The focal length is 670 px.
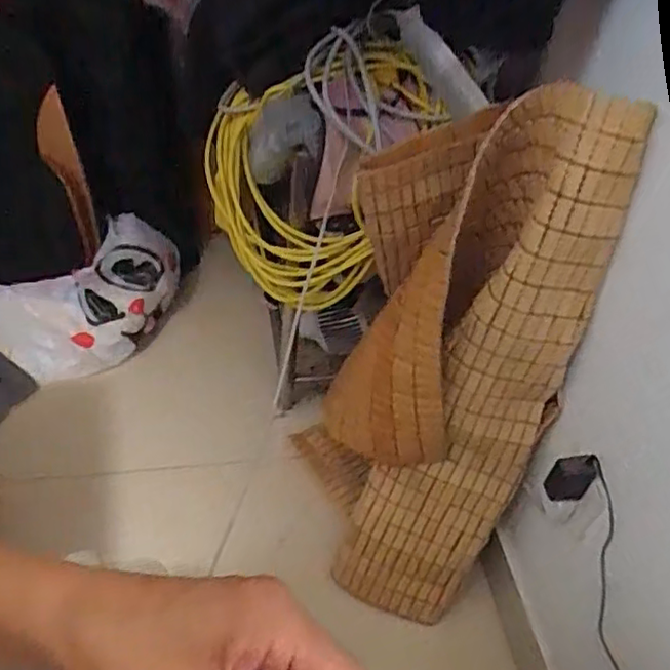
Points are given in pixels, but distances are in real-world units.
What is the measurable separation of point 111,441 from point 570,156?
0.94m

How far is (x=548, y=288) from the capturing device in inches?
28.88

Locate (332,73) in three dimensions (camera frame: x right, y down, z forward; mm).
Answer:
(-3, -361, 925)

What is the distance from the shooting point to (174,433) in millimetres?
1243

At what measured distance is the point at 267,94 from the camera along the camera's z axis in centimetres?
92.2

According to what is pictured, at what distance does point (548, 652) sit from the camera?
91.0 centimetres

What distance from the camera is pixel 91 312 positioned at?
1293 mm

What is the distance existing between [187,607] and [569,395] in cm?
68.3

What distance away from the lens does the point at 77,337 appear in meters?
1.27

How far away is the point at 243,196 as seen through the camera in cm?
103.3

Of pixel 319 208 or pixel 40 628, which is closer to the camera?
pixel 40 628

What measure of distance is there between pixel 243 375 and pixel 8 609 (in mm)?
1035

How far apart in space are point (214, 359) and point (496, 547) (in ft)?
2.07

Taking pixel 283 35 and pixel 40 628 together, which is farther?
pixel 283 35

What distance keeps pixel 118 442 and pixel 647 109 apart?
1007 mm

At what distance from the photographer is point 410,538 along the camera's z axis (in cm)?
97.1

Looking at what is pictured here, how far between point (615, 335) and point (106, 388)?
915 millimetres

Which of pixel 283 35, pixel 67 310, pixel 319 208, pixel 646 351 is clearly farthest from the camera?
pixel 67 310

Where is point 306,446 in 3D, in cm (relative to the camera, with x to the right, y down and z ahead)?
(-5.1, 19.8, 118.7)

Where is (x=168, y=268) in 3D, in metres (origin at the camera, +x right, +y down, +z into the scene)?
(-0.338, -0.136, 1.364)

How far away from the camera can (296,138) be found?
0.88 m

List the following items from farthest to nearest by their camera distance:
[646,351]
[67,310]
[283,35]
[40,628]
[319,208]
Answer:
[67,310], [283,35], [319,208], [646,351], [40,628]

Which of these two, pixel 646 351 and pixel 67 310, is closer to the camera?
pixel 646 351
